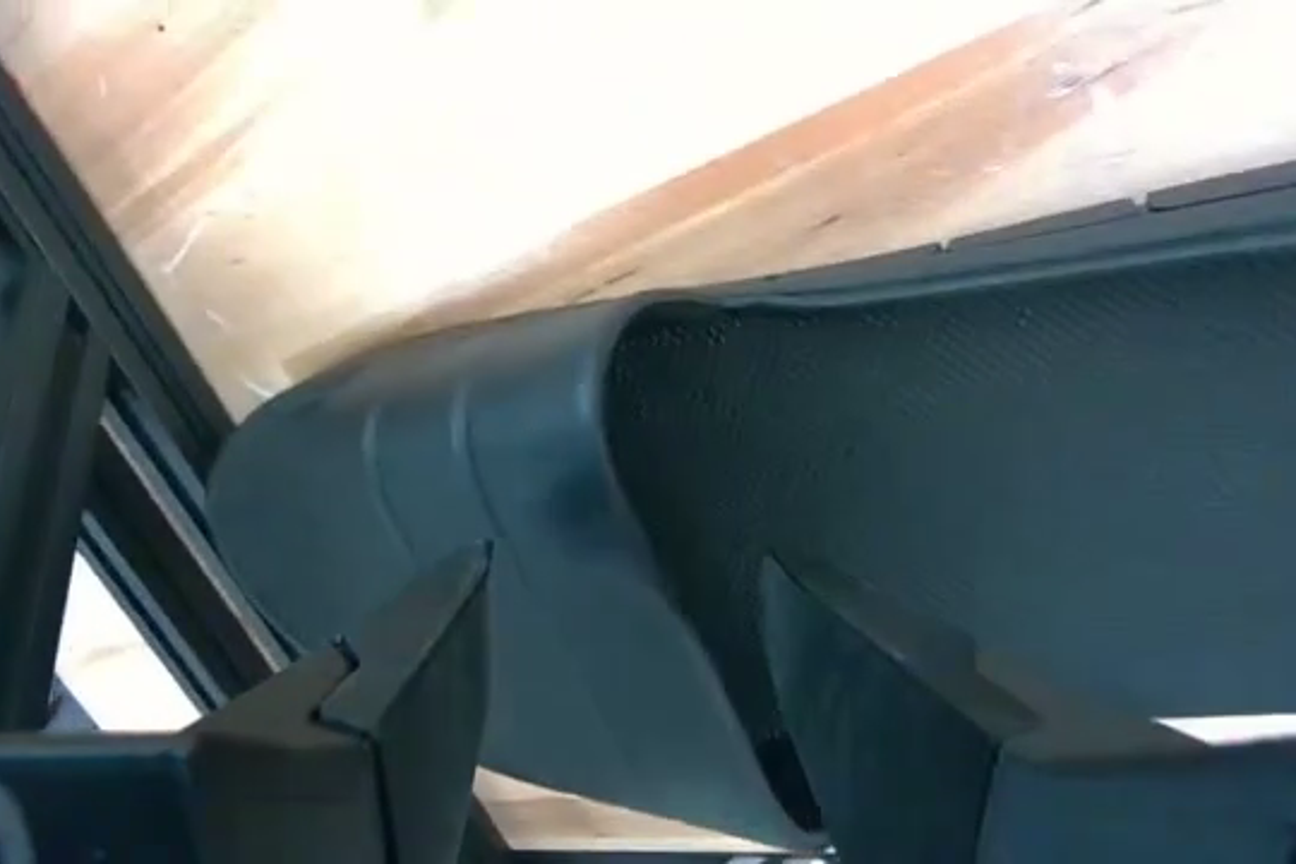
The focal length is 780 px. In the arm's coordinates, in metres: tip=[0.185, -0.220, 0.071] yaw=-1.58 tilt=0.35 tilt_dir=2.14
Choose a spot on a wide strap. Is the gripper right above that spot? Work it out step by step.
Wide strap: at (406, 457)
Where the gripper would land: (643, 540)
Gap right in the image ≈ -0.045 m
Gap up in the image ≈ 0.000 m
Image right, in the arm's axes = (cos(yaw), sin(yaw)) = (cos(-1.58), sin(-1.58)) = (-0.009, -1.000)
Image up, in the arm's axes = (-sin(yaw), cos(yaw)) = (1.000, -0.009)
Move = gap right × image right + gap up × image up = -0.045 × (-0.009, -1.000) + 0.000 × (1.000, -0.009) = (0.000, 0.045) m
New position = tip + move = (0.185, -0.220) + (0.000, 0.045) = (0.185, -0.175) m
Length of the move = √(0.000² + 0.045²) = 0.045 m
Lined up (within 0.02 m)? 0.045 ≥ 0.02, so no
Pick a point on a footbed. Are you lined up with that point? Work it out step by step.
Footbed: at (985, 457)
Where the gripper would land: (643, 540)
Gap right in the image ≈ 0.051 m
Gap up in the image ≈ 0.002 m
Image right, in the arm's axes = (cos(yaw), sin(yaw)) = (cos(-1.58), sin(-1.58)) = (-0.009, -1.000)
Image up, in the arm's axes = (-sin(yaw), cos(yaw)) = (1.000, -0.009)
Move = gap right × image right + gap up × image up = 0.051 × (-0.009, -1.000) + 0.002 × (1.000, -0.009) = (0.002, -0.051) m
New position = tip + move = (0.185, -0.220) + (0.002, -0.051) = (0.187, -0.271) m
Length of the move = √(0.002² + (-0.051)²) = 0.051 m
Lined up (within 0.02 m)? 0.051 ≥ 0.02, so no
